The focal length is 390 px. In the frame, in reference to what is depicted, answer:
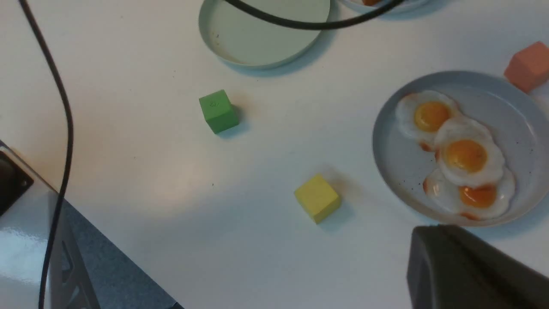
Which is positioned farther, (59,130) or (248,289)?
(59,130)

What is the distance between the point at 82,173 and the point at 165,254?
0.174m

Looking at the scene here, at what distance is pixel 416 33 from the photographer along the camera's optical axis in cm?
51.5

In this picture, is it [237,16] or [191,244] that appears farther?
[237,16]

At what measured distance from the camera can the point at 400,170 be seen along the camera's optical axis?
0.440 metres

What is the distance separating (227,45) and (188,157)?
17.4cm

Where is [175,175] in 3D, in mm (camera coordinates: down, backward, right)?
(18, -495, -136)

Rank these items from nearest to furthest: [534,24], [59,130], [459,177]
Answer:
[459,177] → [534,24] → [59,130]

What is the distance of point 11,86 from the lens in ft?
2.031

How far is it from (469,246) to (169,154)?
458 millimetres

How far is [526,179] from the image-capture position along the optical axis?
413mm

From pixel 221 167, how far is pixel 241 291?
152 mm

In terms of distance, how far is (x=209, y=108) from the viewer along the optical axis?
47.6 centimetres

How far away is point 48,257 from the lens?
50.2 centimetres

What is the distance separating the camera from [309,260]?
42.2cm

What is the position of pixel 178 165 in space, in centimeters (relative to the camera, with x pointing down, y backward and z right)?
(0.5, -50.1, -13.5)

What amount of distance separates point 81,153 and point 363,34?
1.376ft

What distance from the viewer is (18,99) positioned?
1.982 feet

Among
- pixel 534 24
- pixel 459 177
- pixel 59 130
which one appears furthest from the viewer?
pixel 59 130

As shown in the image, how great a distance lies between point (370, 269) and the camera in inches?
16.04

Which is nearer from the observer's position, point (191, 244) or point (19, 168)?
point (191, 244)

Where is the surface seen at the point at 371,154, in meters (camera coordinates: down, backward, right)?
(-0.008, -0.458, 0.104)

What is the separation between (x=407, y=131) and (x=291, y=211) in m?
0.163
